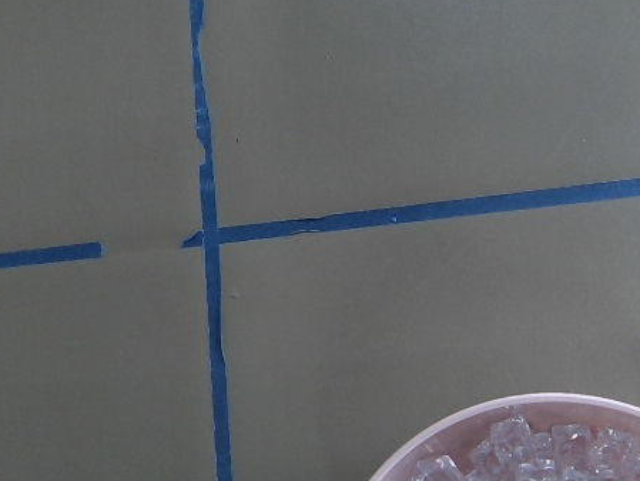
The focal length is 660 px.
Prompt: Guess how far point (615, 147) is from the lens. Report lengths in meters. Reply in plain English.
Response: The range from the camera to point (615, 147) is 0.36 meters.

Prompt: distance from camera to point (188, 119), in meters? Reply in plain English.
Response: The depth of point (188, 119) is 0.42 meters.

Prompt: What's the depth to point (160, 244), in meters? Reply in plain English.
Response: Relative to the camera, point (160, 244) sits at a depth of 0.42 meters.

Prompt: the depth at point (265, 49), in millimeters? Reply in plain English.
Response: The camera is separated from point (265, 49) by 415 millimeters.

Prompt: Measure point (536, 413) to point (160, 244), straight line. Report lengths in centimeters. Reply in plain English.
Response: Between point (536, 413) and point (160, 244), the distance is 25 centimeters.

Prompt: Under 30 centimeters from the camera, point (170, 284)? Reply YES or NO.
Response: NO

